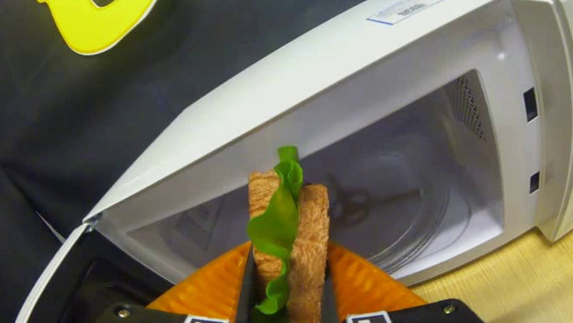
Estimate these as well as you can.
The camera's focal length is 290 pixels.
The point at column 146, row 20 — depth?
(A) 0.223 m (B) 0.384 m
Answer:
B
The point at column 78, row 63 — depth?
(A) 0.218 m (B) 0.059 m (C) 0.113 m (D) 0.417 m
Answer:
D
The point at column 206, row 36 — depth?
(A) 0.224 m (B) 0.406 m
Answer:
B
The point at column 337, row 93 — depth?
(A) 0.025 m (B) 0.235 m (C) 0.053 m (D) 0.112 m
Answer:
D
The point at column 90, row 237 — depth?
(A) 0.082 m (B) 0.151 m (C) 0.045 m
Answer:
B
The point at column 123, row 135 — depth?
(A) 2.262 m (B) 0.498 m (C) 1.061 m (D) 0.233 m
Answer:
B
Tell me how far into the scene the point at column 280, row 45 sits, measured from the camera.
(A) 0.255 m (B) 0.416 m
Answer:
B
